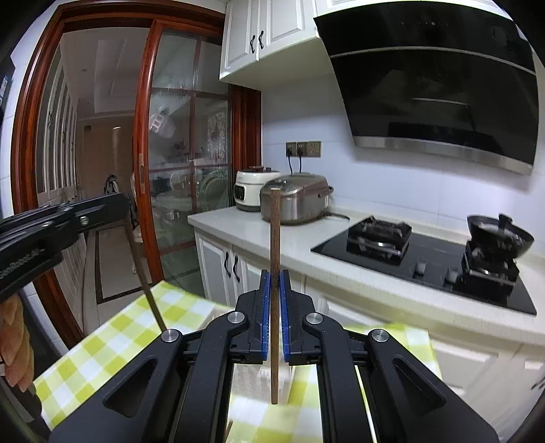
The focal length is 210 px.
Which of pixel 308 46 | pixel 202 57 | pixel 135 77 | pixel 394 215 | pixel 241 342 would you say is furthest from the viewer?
pixel 135 77

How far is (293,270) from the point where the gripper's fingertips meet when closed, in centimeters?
55.3

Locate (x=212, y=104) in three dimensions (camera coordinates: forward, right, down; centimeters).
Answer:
(122.8, -42.4, -83.0)

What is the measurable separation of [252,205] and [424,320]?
97.6 centimetres

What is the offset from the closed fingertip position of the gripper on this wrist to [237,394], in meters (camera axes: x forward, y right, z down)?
(0.153, -0.066, 0.265)

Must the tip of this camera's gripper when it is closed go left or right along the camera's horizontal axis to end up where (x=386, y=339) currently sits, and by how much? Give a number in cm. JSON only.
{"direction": "right", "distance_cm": 4.1}

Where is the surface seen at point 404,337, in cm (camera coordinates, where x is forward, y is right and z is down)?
(38.3, 31.6, 27.0)

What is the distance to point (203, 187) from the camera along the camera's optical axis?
1.36 m

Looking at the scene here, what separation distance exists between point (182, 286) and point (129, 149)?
15.167ft

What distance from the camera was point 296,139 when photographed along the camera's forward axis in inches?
48.32

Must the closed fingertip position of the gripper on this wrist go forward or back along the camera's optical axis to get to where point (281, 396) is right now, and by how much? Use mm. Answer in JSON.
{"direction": "forward", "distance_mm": 119}

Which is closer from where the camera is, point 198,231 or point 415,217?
point 415,217

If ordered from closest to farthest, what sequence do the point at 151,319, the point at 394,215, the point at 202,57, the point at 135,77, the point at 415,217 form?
the point at 151,319 < the point at 415,217 < the point at 394,215 < the point at 202,57 < the point at 135,77

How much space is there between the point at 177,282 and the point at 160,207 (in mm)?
540

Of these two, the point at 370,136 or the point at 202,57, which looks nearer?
the point at 370,136

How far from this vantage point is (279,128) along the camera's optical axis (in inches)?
51.24

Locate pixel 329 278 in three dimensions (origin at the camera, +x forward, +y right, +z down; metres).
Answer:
(0.548, 0.150, 0.145)

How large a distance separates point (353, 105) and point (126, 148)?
5.29 meters

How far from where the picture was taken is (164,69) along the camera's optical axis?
89.2cm

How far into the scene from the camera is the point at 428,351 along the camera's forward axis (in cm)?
32.1

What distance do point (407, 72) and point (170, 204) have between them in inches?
54.86

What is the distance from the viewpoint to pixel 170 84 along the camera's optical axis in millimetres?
966

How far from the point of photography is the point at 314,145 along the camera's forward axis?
1.16 meters

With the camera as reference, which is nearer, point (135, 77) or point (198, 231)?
point (198, 231)

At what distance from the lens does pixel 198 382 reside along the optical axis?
0.149 feet

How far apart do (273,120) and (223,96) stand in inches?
16.07

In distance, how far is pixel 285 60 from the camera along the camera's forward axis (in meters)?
0.83
